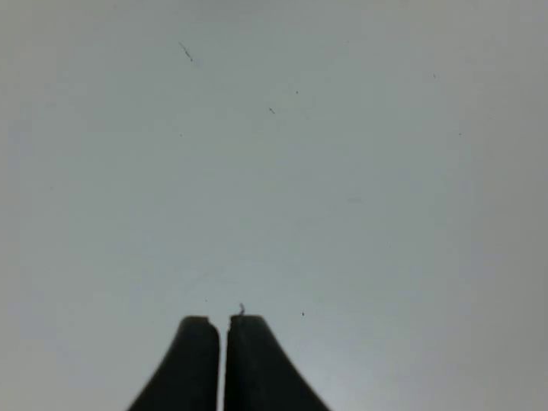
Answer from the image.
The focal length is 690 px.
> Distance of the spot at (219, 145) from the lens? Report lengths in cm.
42.2 centimeters.
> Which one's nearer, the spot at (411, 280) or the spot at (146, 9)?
The spot at (411, 280).
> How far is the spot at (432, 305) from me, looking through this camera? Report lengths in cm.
38.1 centimeters.
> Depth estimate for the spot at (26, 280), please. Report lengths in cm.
43.4 centimeters.
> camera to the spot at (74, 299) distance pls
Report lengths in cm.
42.5 centimeters.
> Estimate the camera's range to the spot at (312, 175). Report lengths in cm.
40.6 centimeters.
